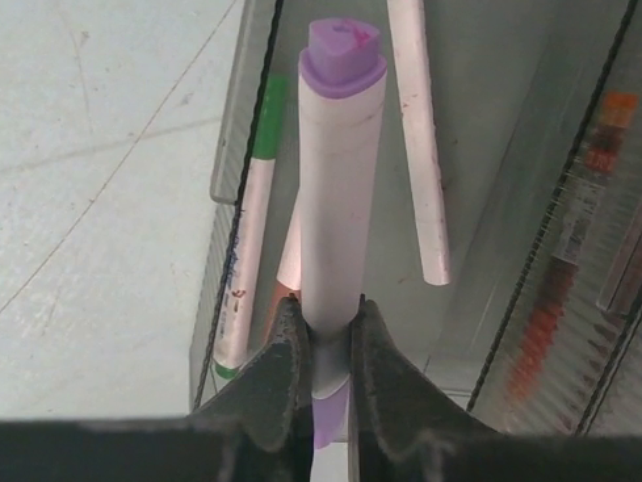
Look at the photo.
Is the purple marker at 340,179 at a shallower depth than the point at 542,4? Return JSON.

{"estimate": true}

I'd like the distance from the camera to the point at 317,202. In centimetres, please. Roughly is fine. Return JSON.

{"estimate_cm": 10}

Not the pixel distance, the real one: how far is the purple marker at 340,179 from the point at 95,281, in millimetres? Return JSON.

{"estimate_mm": 164}

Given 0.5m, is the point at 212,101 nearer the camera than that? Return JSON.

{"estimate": true}

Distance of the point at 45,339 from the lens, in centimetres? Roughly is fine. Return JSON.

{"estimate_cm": 23}

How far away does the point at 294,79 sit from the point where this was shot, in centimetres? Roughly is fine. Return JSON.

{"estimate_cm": 22}

